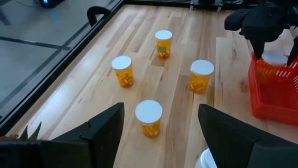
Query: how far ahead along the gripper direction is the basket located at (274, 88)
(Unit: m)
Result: 0.218
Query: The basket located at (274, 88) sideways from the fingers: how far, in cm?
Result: right by 27.1
